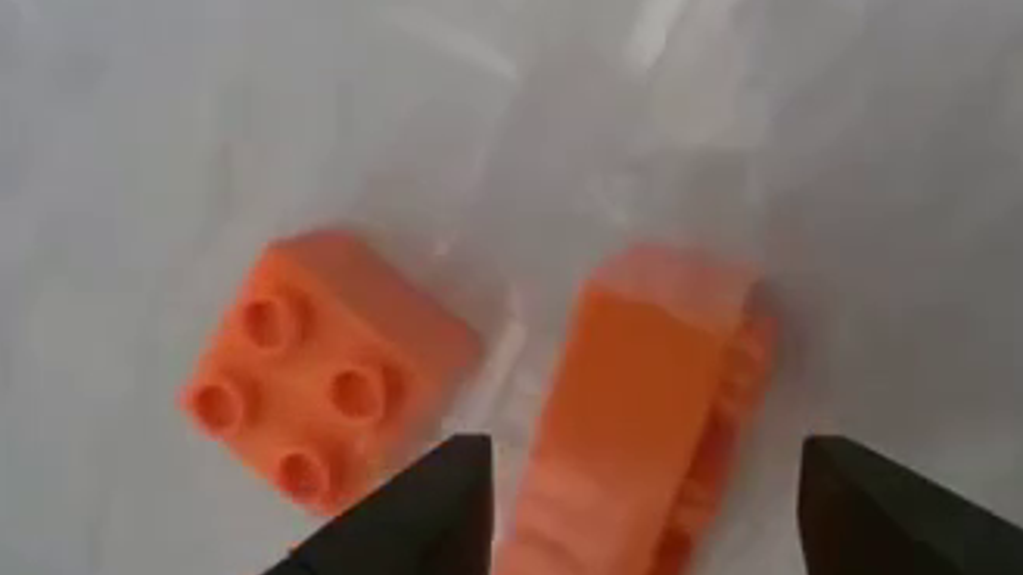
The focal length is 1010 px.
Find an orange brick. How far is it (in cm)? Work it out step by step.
Location: (617, 492)
Opposite edges: (528, 471), (708, 531)
Apparent size = sqrt((708 - 528)^2 + (531 - 471)^2) = 190 px
Physical size ≈ 2.4 cm
Distance = focal length * physical size / apparent size = 1010 * 2.4 / 190 = 12.8 cm
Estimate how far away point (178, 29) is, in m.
0.161
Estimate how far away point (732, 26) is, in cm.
13.6
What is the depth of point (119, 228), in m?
0.173
